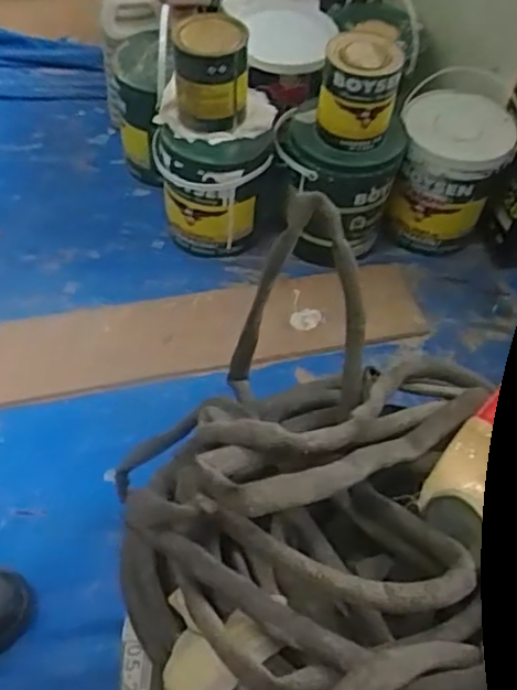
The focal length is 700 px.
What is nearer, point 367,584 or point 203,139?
point 367,584

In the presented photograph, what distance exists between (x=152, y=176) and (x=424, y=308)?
1.734 ft

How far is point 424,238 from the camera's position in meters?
1.20

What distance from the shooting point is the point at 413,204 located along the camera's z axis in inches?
44.74

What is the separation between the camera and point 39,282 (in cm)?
111.9

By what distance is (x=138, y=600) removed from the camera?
0.52 m

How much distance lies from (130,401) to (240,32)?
0.55 meters

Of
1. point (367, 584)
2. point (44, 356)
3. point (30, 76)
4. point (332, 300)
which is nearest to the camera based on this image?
point (367, 584)

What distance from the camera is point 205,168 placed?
1.02m

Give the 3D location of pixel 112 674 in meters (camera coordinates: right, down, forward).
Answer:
(-0.161, 0.363, 0.786)

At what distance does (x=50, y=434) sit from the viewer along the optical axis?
37.50 inches

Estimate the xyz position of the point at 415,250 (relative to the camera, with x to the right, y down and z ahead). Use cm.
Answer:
(27.2, -16.5, 122.8)

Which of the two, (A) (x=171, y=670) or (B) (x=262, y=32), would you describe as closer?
(A) (x=171, y=670)

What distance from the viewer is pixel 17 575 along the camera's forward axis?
0.81 meters

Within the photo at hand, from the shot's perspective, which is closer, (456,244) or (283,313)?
(283,313)

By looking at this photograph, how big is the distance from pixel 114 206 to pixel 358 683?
3.190 ft

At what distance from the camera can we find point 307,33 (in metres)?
1.20

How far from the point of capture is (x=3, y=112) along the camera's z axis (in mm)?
1351

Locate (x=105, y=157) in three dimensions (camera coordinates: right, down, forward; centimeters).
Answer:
(-28.6, -35.1, 129.3)

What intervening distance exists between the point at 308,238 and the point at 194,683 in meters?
0.78

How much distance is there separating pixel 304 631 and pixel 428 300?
836 millimetres

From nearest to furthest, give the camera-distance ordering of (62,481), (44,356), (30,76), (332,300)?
(62,481) < (44,356) < (332,300) < (30,76)

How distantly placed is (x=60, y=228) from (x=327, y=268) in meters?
0.47
